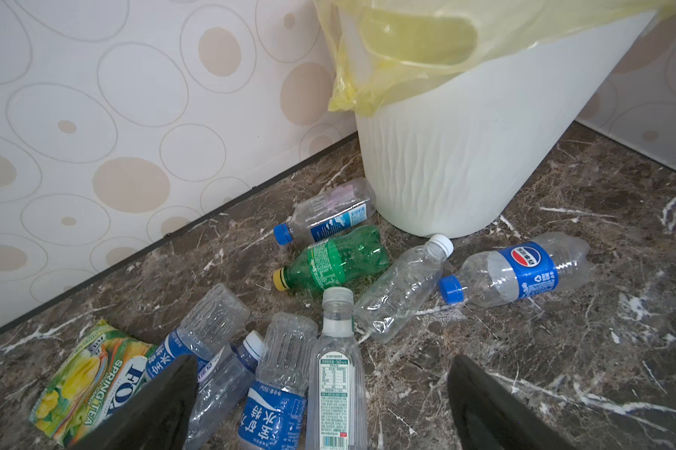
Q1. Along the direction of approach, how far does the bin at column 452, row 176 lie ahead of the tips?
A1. 19.2 cm ahead.

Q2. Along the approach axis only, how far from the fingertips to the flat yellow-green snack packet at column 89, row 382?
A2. The flat yellow-green snack packet at column 89, row 382 is 15.6 cm ahead.

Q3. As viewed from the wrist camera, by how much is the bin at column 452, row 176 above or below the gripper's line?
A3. Just 1.3 cm up.

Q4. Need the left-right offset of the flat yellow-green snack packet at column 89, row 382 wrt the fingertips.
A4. Just about 31.0 cm left.

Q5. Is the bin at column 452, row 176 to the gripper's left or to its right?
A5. For the bin at column 452, row 176, it's right.

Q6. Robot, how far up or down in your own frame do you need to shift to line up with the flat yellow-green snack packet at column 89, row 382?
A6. That's 24.0 cm down, gripper frame.

